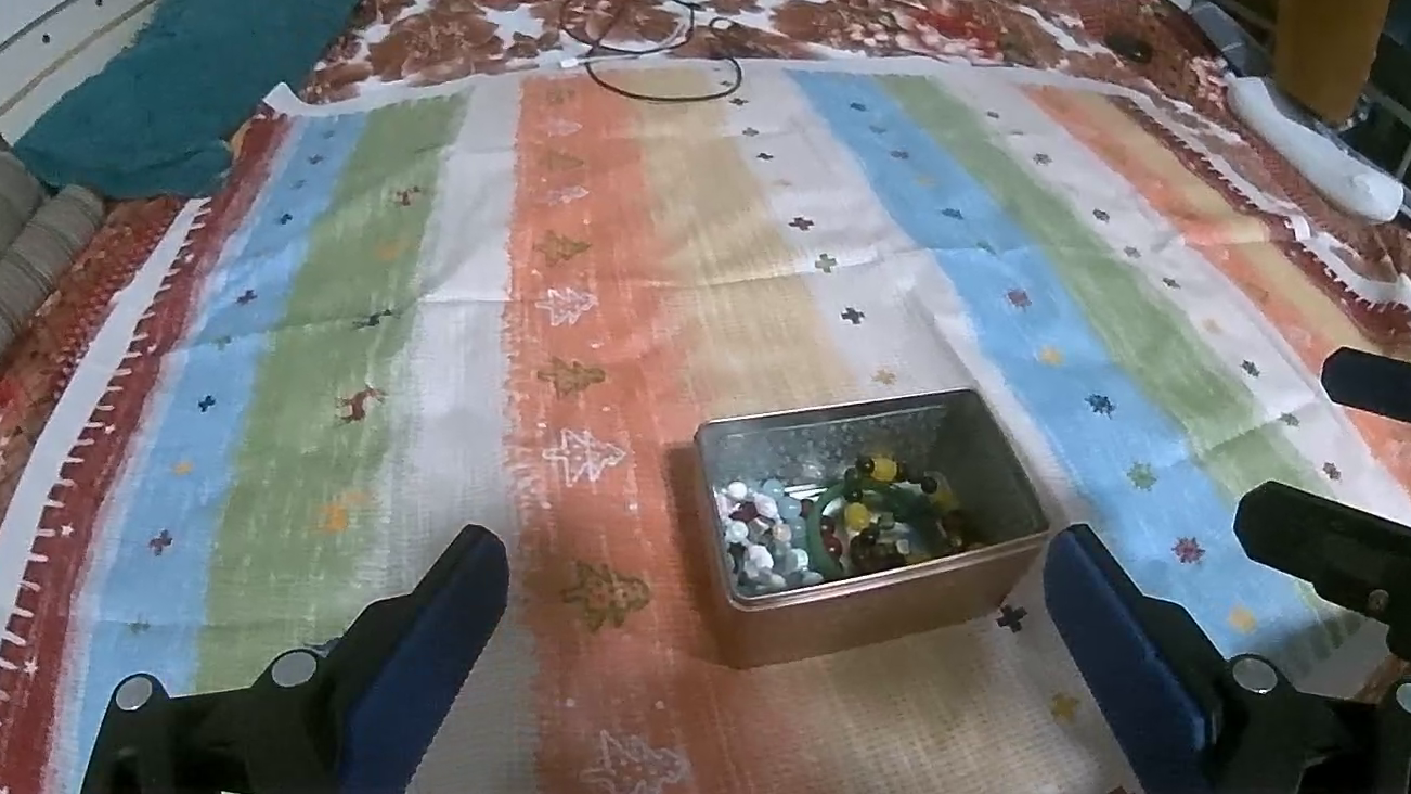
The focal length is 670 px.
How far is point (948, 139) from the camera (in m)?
0.688
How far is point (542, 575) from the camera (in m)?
0.281
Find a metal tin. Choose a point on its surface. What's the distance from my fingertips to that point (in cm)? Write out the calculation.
Where the fingertips would meet: at (773, 522), depth ≈ 13.1 cm
Metal tin: at (953, 434), depth ≈ 33.4 cm
Forward = object depth − fingertip depth = 33.4 − 13.1 = 20.3 cm
Right of the fingertips ≈ 9.2 cm
Down from the fingertips ≈ 0.9 cm
Straight-line distance = √(forward² + right² + down²) = √(20.3² + 9.2² + 0.9²) = 22.3 cm
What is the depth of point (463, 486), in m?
0.314
